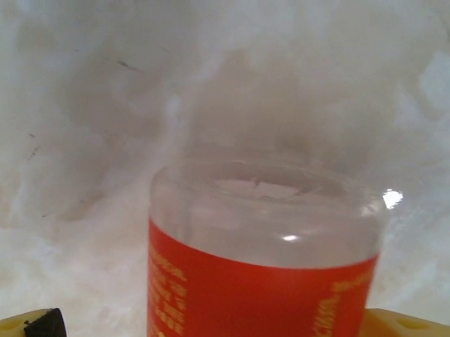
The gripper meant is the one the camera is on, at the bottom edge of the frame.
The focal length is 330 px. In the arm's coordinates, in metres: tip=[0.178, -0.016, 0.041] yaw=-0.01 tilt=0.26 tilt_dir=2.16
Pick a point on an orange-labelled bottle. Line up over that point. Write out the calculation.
Orange-labelled bottle: pixel (262, 319)
Where the gripper would land: (210, 325)
Error right in the image ≈ 0.014 m
Error up in the image ≈ 0.015 m
Image right, in the arm's axes = (cos(yaw), sin(yaw)) = (cos(-0.01), sin(-0.01)) = (1.000, -0.010)
Image up, in the arm's axes = (-sin(yaw), cos(yaw)) = (0.010, 1.000)
Move = error right × image right + error up × image up = 0.014 × (1.000, -0.010) + 0.015 × (0.010, 1.000) = (0.014, 0.015) m
Target = tip + move = (0.178, -0.016) + (0.014, 0.015) = (0.192, -0.001) m
Distance to move = √(0.014² + 0.015²) = 0.021 m
Lined up to begin with (within 0.02 m)? 0.021 ≥ 0.02, so no
